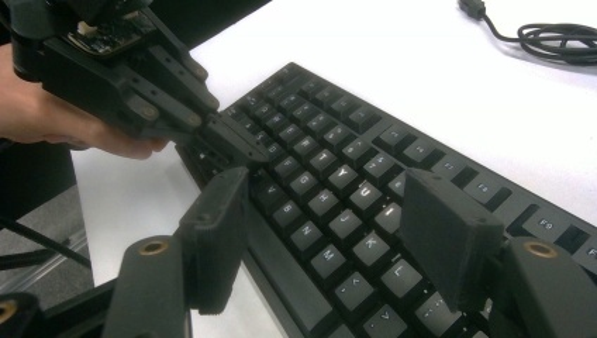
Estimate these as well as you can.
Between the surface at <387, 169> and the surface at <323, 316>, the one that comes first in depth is the surface at <323, 316>.
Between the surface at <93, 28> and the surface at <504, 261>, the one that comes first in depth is the surface at <504, 261>.
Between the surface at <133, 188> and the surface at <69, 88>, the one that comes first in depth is the surface at <69, 88>.
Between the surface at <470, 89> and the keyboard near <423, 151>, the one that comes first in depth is the keyboard near <423, 151>.
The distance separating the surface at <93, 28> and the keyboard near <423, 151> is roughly 18 cm.
